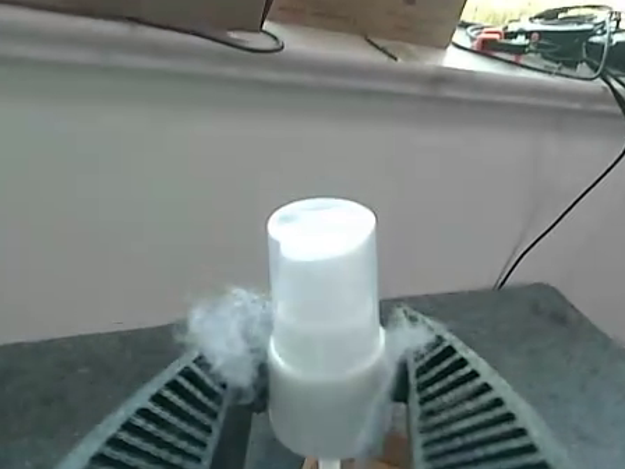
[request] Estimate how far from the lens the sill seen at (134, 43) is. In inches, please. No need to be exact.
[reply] 16
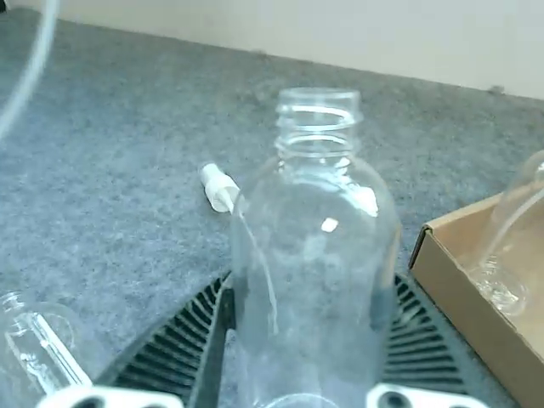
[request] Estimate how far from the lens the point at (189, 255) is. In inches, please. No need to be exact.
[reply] 10
